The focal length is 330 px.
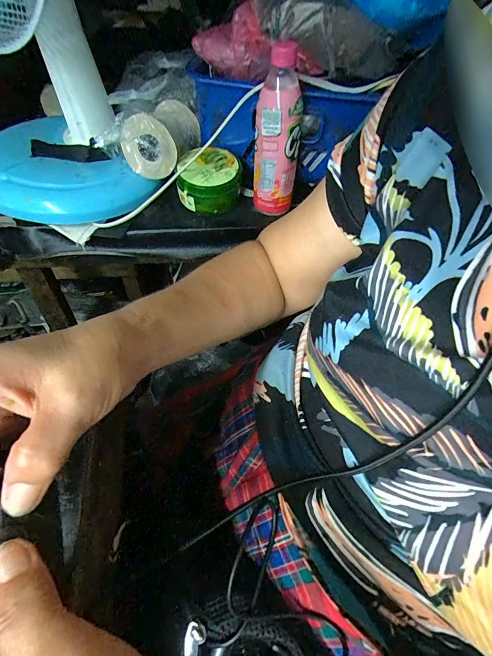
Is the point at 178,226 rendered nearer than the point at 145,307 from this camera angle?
No

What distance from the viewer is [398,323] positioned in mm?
197

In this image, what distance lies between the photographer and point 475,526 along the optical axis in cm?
16.3

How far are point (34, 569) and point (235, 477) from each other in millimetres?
188

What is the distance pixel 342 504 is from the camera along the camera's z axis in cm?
22.5

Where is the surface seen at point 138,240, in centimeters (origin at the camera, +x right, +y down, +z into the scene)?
(-17.0, -13.9, 52.3)

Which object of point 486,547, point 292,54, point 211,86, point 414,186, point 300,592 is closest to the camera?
point 486,547

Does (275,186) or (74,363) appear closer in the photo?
(74,363)

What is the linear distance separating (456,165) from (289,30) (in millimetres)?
395

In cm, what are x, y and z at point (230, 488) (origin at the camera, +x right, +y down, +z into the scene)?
(-1.4, 14.7, 30.4)

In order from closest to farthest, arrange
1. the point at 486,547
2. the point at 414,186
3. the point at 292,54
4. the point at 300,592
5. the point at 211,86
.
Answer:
the point at 486,547 → the point at 414,186 → the point at 300,592 → the point at 292,54 → the point at 211,86

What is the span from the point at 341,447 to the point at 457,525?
0.080 meters

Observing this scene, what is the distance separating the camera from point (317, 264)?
0.942 ft

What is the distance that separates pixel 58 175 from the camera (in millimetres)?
493

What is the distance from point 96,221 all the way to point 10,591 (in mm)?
479

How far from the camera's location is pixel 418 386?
19.2 cm

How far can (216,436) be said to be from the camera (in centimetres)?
35.7

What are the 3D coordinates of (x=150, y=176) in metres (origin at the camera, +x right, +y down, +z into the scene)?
(-0.149, -0.237, 0.520)

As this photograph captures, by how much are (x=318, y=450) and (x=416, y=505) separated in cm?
7.4

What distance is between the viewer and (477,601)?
158 millimetres

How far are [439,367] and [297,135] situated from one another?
395 millimetres

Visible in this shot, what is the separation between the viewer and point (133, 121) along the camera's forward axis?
1.579 feet

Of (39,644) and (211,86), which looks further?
(211,86)
